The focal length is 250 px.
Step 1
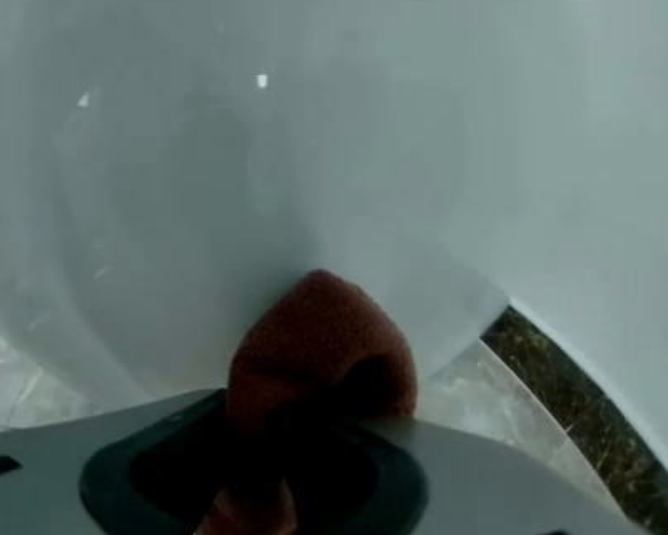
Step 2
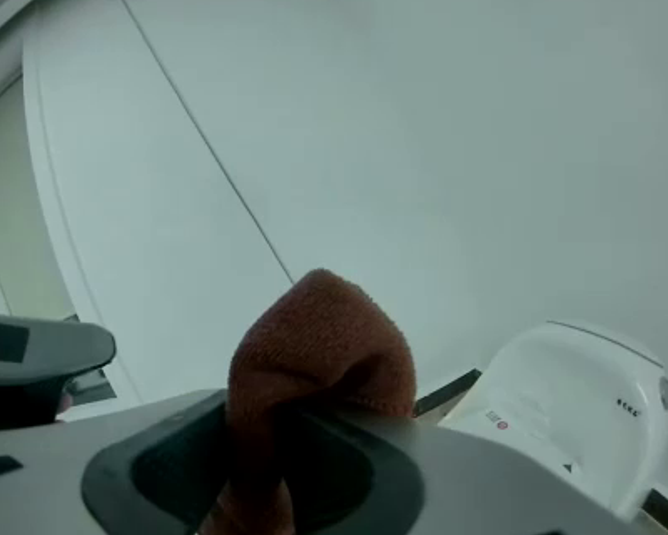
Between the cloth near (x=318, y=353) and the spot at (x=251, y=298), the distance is 850 mm.
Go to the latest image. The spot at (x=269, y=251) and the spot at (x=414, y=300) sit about 588 mm from each other.
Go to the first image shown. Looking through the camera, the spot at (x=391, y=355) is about 89 mm away.
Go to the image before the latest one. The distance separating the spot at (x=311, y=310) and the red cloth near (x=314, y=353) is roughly 15 mm.
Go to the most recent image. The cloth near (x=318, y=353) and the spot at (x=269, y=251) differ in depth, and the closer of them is the cloth near (x=318, y=353).
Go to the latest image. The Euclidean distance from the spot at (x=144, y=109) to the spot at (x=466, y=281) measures 1483 mm.
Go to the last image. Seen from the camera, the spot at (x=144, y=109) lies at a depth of 712 mm.
